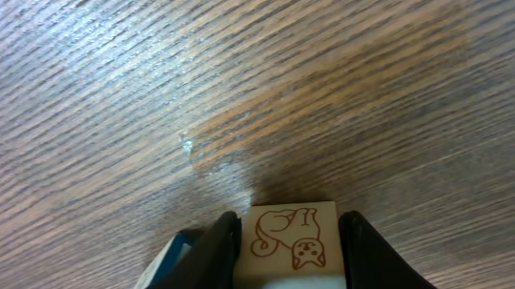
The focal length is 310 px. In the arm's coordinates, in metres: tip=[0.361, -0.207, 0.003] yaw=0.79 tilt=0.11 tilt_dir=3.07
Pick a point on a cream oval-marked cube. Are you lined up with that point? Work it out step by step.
Cream oval-marked cube: at (291, 258)
Where the gripper would land: (290, 227)
Offset right in the image ≈ 0.001 m
Offset up in the image ≈ 0.002 m
Image right, in the arm's axes = (cos(yaw), sin(yaw)) = (cos(0.79), sin(0.79)) = (0.704, 0.710)
Image up, in the arm's axes = (-sin(yaw), cos(yaw)) = (-0.710, 0.704)
Move = offset right × image right + offset up × image up = 0.001 × (0.704, 0.710) + 0.002 × (-0.710, 0.704) = (-0.001, 0.002) m
Goal = tip + move = (0.361, -0.207) + (-0.001, 0.002) = (0.360, -0.205) m
Length of the move = √((-0.001)² + 0.002²) = 0.002 m
Lined up (within 0.02 m)? 0.002 < 0.02, so yes
